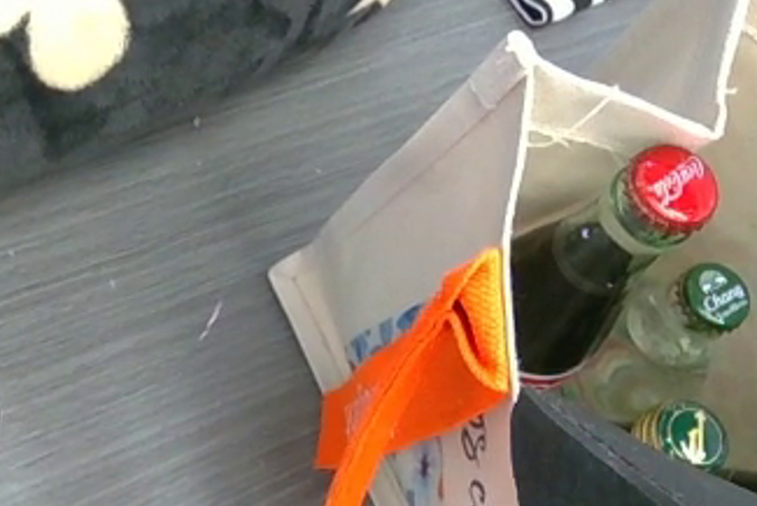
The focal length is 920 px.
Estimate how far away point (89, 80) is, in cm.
37.4
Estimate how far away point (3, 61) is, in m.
0.344
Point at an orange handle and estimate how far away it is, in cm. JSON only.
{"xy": [446, 371], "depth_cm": 26.7}
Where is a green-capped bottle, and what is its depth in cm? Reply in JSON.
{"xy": [678, 430], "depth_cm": 29.4}
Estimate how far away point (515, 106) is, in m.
0.253
